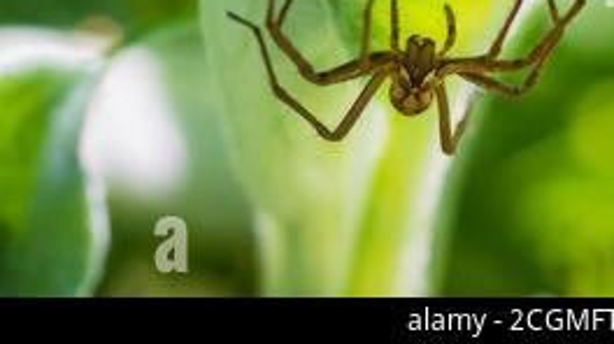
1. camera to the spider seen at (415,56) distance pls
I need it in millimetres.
217
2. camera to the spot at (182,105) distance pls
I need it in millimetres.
303
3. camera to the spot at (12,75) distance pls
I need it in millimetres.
226
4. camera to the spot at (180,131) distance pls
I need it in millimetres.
303
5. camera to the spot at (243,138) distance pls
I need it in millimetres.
208
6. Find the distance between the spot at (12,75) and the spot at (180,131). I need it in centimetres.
7.7
